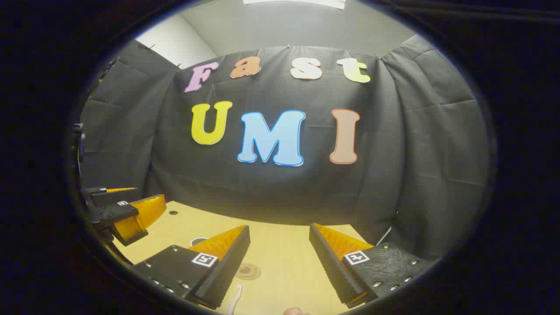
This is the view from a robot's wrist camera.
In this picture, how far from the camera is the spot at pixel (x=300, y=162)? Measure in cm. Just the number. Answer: 66.7
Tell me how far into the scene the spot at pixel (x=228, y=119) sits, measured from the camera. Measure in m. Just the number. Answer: 0.759
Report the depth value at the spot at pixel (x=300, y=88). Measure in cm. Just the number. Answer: 67.4
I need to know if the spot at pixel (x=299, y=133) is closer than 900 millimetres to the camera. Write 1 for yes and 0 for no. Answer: 1
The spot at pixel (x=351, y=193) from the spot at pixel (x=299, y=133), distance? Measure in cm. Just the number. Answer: 43.2
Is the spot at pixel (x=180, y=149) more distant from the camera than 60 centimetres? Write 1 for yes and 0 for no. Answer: 1
